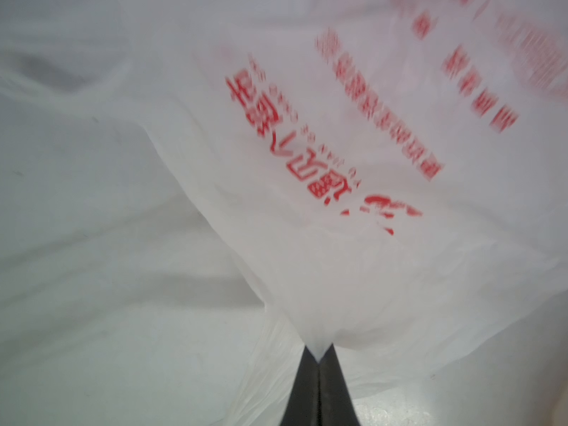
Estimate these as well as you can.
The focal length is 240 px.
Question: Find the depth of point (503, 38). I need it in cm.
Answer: I'd estimate 16.6 centimeters.

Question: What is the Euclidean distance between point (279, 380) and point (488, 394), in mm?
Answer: Estimated: 157 millimeters.

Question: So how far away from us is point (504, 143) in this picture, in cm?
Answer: About 16.9 centimeters from the camera.

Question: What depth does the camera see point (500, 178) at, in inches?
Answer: That's 6.5 inches.

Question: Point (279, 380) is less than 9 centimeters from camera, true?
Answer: no

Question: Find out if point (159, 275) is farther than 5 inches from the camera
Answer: yes

